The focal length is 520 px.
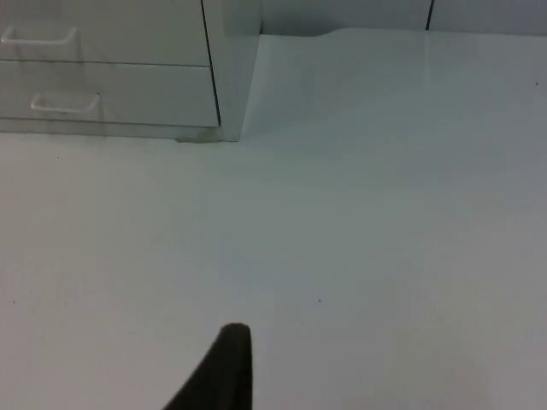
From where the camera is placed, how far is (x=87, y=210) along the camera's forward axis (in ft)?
1.71

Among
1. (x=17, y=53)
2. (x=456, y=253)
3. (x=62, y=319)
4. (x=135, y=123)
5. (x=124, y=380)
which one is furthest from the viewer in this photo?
(x=135, y=123)

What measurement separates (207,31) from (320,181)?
0.599 ft

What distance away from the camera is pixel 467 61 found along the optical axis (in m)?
0.67

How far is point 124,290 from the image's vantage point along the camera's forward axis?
18.14 inches

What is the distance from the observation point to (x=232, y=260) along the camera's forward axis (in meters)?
0.48

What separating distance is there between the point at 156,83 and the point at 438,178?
11.96 inches

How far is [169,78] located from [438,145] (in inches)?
11.59

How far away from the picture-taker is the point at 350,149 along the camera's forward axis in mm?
572

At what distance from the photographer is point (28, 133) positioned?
1.962 feet

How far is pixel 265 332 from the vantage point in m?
0.43

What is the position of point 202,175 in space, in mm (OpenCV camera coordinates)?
(-74, -47, 550)

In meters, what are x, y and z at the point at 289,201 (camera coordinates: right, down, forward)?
(0.017, -0.019, 0.525)

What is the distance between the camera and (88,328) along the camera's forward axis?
0.44m

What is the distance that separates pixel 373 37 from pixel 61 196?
45.2cm

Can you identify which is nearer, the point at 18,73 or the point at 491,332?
the point at 491,332

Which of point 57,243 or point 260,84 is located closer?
point 57,243
